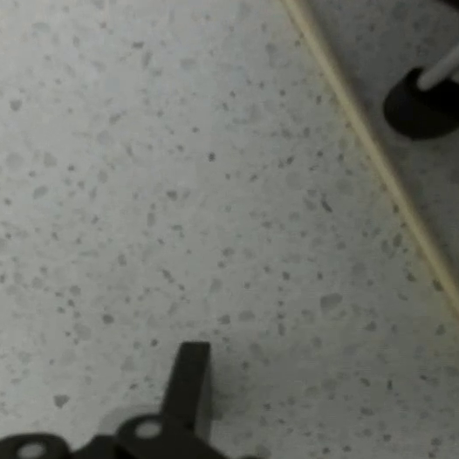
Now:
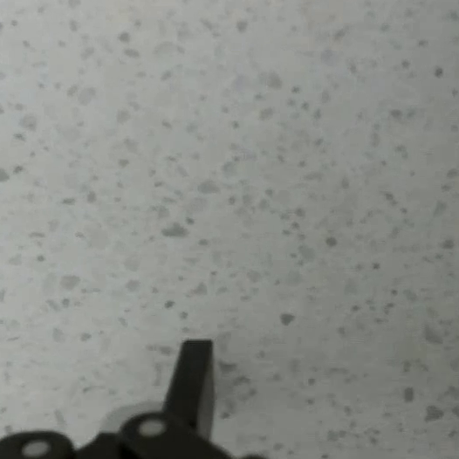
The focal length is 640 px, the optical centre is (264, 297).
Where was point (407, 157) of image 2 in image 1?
[186, 235]
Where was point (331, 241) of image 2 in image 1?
[112, 317]
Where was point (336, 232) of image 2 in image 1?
[117, 308]
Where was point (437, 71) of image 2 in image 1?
[212, 156]
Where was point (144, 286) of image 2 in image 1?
out of view
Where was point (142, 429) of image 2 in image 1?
on the gripper
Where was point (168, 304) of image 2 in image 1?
out of view
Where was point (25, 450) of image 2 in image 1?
on the gripper
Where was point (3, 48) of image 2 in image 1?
out of view
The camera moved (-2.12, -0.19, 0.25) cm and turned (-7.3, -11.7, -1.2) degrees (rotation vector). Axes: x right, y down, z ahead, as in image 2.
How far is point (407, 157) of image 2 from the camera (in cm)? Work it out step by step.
Match in image 1: (186, 235)
Lens distortion: small
Without the rotation = (186, 235) rotated by (7.3, 11.7, 1.2) degrees = (319, 151)
Disparity in x = 319 − 407 = -88 px
Pixels from centre = 319 − 264 = 55 px
Depth = (focal length × move right − pixels from centre × move ahead) ÷ disparity = (640 × (-2.12) − 55 × 0.25) ÷ (-88) = (-1356.8 − 13.75) ÷ (-88) = -1370.55 ÷ (-88) = 15.6 cm
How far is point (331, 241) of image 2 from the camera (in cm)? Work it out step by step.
Match in image 1: (112, 317)
Lens distortion: small
Without the rotation = (112, 317) rotated by (7.3, 11.7, 1.2) degrees = (246, 234)
Disparity in x = 246 − 331 = -85 px
Pixels from centre = 246 − 264 = -18 px
Depth = (focal length × move right − pixels from centre × move ahead) ÷ disparity = (640 × (-2.12) − (-18) × 0.25) ÷ (-85) = (-1356.8 − (-4.5)) ÷ (-85) = -1352.3 ÷ (-85) = 15.9 cm
